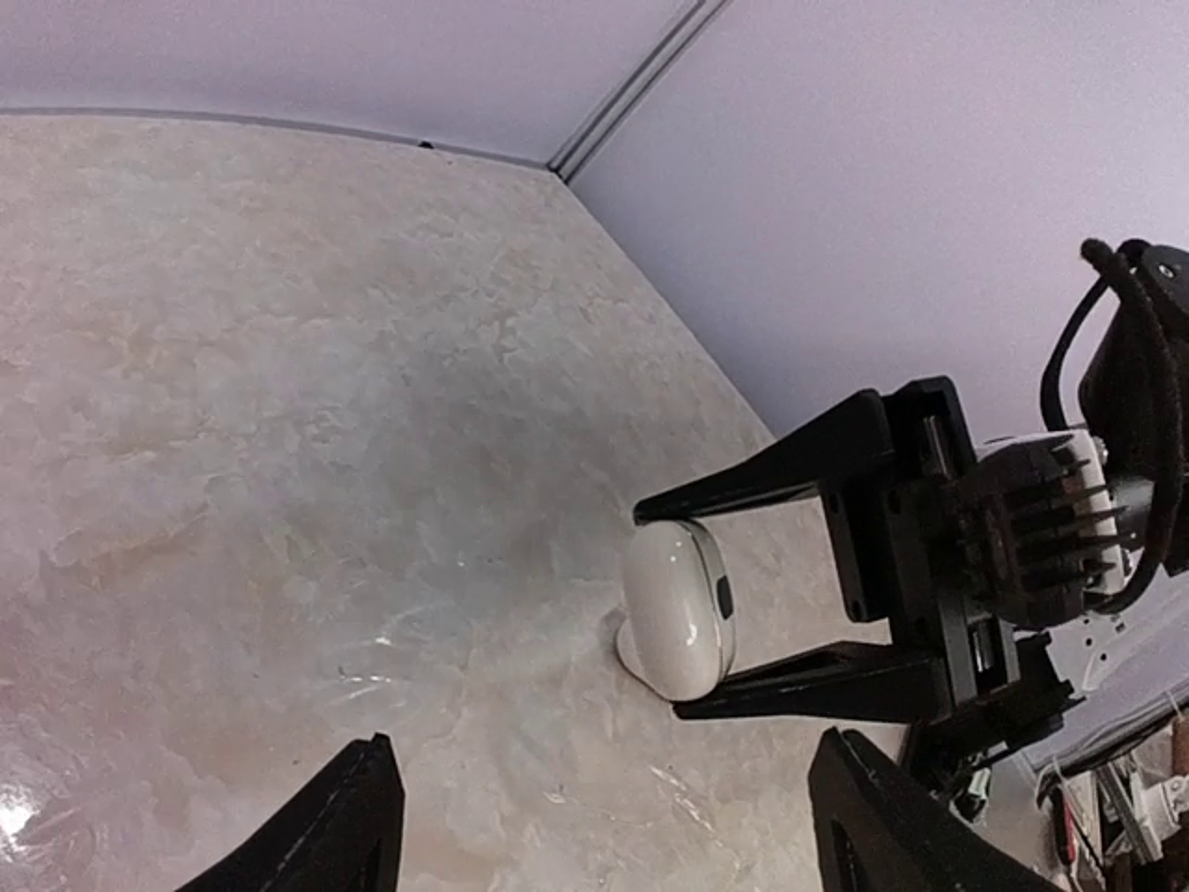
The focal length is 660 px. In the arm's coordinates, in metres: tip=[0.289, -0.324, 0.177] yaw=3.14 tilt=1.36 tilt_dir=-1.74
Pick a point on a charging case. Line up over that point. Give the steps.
Charging case: pixel (679, 610)
Spot straight below the gripper: (312, 878)
Offset right in the image ~ 0.048 m
Offset up in the image ~ 0.065 m
Image right, in the arm's axes = (cos(yaw), sin(yaw)) = (cos(3.14), sin(3.14)) = (-1.000, 0.002)
Image up, in the arm's axes = (-sin(yaw), cos(yaw)) = (-0.002, -1.000)
Move = offset right * image right + offset up * image up = 0.048 * (-1.000, 0.002) + 0.065 * (-0.002, -1.000) = (-0.048, -0.065) m
New position = tip + move = (0.289, -0.324) + (-0.048, -0.065) = (0.241, -0.389) m
Length of the move = sqrt((-0.048)**2 + (-0.065)**2) = 0.081 m
Lined up to begin with (within 0.02 m)? 0.081 >= 0.02, so no
